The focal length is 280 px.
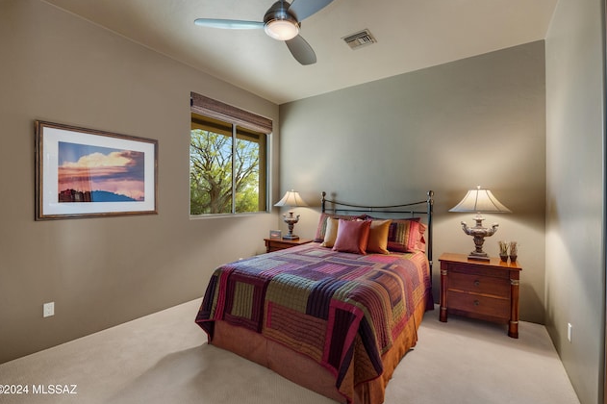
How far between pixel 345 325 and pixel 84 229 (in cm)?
250

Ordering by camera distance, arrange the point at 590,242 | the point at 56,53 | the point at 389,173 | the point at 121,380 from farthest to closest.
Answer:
the point at 389,173, the point at 56,53, the point at 121,380, the point at 590,242

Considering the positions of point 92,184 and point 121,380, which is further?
point 92,184

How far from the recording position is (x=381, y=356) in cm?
173

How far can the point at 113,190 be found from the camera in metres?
2.77

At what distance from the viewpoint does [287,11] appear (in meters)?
1.93

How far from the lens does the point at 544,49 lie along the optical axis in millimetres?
2836

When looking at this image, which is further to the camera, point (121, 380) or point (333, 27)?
point (333, 27)

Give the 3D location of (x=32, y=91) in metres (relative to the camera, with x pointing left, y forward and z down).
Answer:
(2.22, 2.27, -0.90)

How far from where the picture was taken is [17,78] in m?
2.19

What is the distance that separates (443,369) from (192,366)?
74.2 inches

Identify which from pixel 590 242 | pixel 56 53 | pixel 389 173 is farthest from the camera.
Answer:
pixel 389 173

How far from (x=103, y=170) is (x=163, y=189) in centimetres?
63

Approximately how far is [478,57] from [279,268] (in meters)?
3.21

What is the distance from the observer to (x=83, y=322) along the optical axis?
8.37ft

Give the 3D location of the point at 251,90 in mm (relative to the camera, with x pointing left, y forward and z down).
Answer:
(795, 4263, -1703)

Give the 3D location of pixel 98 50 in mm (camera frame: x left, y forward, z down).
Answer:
(1950, 2643, -1443)

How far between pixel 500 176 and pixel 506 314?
4.69ft

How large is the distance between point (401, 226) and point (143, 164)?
2953 millimetres

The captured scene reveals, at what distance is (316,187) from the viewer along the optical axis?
4428 millimetres

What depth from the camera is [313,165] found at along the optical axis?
4.47 metres

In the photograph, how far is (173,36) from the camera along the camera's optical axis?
2806 mm

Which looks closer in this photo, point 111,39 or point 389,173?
point 111,39
